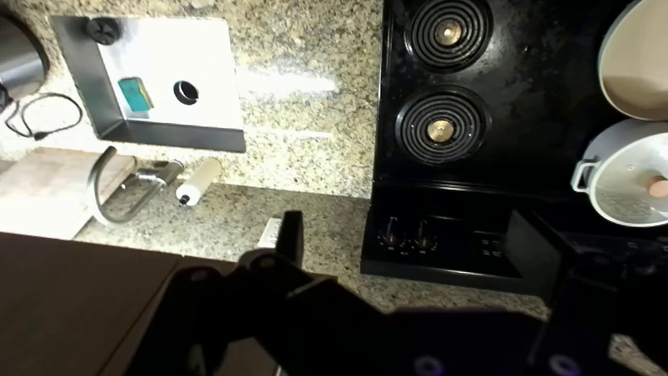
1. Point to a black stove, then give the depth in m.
(527, 104), 0.907 meters
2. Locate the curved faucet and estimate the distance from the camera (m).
(92, 188), 0.909 meters
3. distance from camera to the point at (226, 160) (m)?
approximately 1.196 meters
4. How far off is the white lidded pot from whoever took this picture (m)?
approximately 0.855 meters
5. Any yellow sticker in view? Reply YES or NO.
NO
